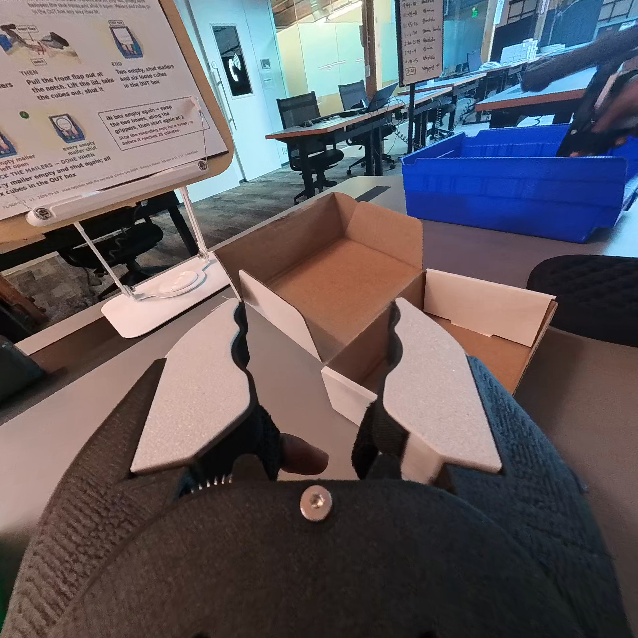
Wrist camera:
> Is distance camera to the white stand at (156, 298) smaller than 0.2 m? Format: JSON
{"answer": false}
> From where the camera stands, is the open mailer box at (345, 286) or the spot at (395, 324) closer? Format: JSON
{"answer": "spot at (395, 324)"}
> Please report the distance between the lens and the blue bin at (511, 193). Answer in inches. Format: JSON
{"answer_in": 14.4}
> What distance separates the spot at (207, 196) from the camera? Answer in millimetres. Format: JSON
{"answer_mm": 4485}
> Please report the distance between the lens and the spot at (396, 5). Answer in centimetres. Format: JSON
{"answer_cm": 116.6}
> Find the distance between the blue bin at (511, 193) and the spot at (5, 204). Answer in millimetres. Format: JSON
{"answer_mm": 593}
